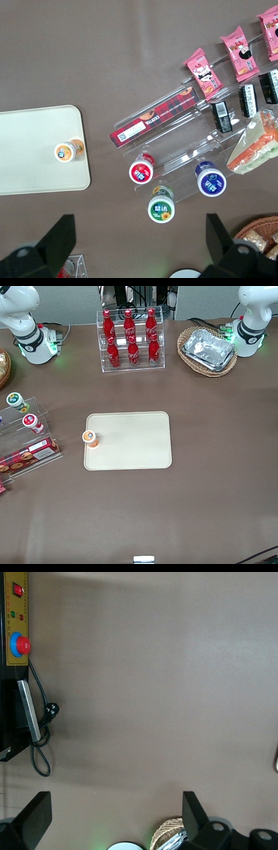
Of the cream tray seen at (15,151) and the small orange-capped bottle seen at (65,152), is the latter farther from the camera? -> No
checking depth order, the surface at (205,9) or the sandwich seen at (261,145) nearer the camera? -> Going with the sandwich seen at (261,145).
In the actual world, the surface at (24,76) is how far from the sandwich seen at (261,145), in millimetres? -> About 669 mm.
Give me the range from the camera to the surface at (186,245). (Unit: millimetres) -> I'd estimate 708 mm.
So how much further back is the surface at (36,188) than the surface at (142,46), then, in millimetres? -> The surface at (36,188) sits 119 mm further back.
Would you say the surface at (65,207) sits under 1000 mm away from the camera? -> Yes
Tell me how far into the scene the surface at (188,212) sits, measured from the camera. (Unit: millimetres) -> The camera is 689 mm from the surface at (188,212).
